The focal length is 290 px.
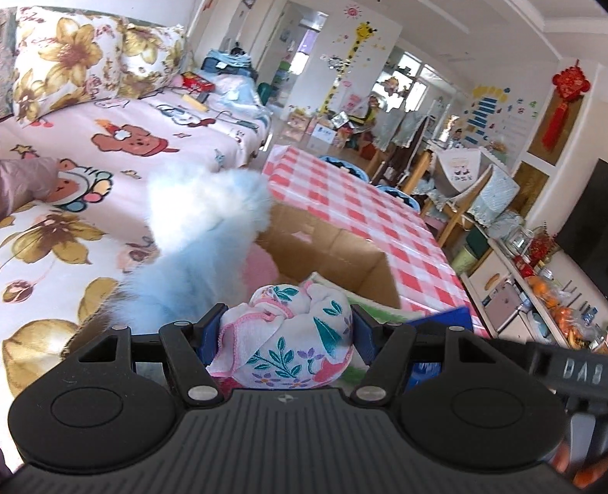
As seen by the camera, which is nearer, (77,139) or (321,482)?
(321,482)

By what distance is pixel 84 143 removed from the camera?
1.693ft

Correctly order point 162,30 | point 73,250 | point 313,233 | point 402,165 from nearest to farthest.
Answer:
point 73,250 → point 313,233 → point 162,30 → point 402,165

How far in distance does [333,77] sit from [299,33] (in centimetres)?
116.1

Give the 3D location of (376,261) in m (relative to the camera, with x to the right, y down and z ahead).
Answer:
(0.084, 0.017, 0.326)

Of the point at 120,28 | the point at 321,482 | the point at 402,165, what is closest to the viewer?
the point at 321,482

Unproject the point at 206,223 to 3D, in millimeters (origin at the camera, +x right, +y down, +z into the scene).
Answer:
(-51, -12, 145)

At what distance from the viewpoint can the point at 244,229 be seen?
0.162 meters

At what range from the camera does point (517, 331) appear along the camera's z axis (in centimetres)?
107.1

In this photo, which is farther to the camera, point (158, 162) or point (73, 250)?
point (158, 162)

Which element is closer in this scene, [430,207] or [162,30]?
[162,30]

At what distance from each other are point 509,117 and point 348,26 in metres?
2.396

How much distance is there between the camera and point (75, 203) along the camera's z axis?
1.258 ft

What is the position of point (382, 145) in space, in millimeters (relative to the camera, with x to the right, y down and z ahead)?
(684, -876, 2319)

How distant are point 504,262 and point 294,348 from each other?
5.492ft

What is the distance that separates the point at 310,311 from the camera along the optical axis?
0.388ft

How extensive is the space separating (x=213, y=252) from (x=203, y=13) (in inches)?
104.31

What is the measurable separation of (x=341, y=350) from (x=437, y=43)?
420.4 centimetres

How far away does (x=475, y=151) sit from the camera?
1.522 m

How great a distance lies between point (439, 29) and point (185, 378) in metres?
3.772

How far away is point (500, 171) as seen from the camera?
1.475 metres

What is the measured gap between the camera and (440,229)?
2.148 m

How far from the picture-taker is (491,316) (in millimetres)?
1287
